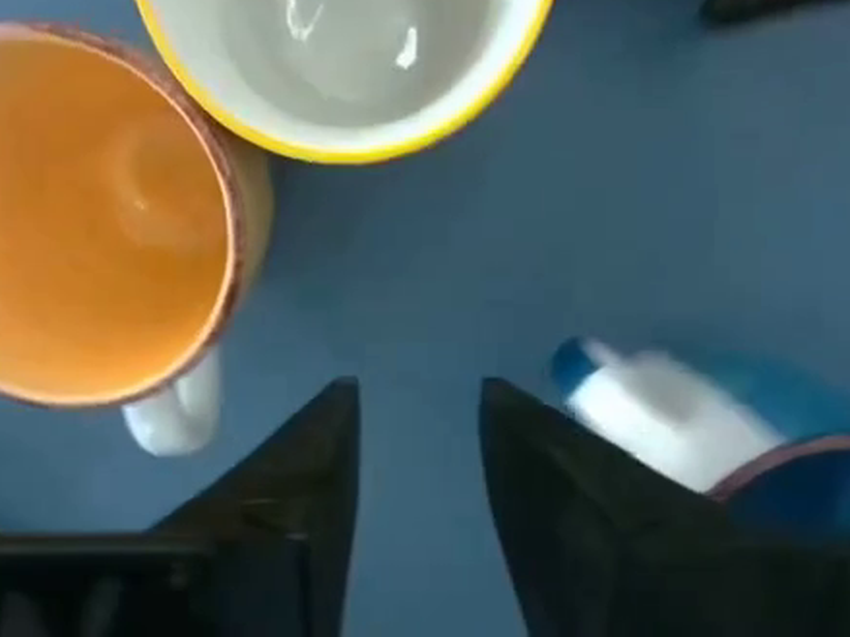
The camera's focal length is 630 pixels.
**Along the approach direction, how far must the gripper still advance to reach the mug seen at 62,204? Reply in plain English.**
Moving straight along its axis, the tool tip reaches the level of the mug seen at 62,204 after 8.4 cm.

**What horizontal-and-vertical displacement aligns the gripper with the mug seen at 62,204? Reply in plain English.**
In the wrist camera view, aligning the jaws with the mug seen at 62,204 takes a move of 9.9 cm to the left and 1.8 cm up.

